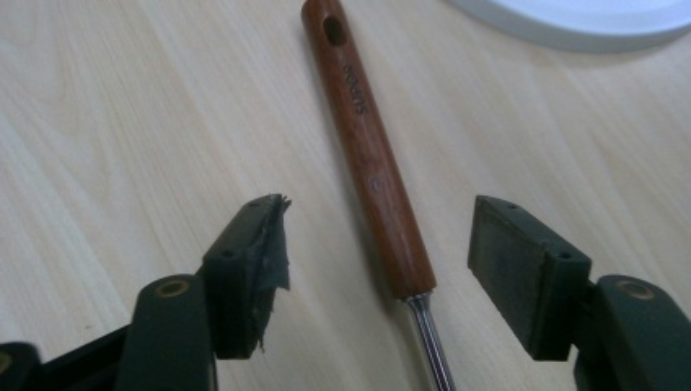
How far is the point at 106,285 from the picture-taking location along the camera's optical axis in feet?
0.428

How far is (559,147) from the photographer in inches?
6.06

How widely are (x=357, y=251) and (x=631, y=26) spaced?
15.7 cm

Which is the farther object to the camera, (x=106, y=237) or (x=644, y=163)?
(x=644, y=163)

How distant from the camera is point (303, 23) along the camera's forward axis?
14.6cm

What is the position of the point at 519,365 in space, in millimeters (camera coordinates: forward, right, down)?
(135, 67, 66)

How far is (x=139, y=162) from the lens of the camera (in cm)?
14.0

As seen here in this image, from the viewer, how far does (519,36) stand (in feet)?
0.531

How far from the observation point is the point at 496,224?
3.47 inches

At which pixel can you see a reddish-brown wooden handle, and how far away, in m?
[367,155], 0.128 m

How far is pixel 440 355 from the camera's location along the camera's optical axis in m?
0.119

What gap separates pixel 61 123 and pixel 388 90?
0.441 ft

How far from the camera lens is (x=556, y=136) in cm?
15.5

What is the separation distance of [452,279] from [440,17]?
118mm

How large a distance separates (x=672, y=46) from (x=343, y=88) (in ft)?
0.534

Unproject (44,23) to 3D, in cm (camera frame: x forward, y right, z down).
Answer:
(14.9, -12.7, -7.2)

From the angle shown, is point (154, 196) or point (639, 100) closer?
point (154, 196)
